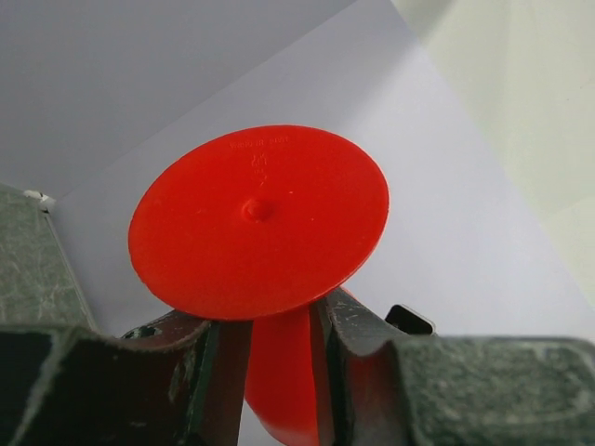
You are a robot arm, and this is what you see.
Estimate the camera's range to the spot at pixel (75, 150). No need to be exact.
29 inches.

Estimate the camera's range to the spot at pixel (571, 209). No need to be exact.
28 inches.

Estimate the camera's range to the spot at pixel (382, 98). No need to be exact.
29 inches.

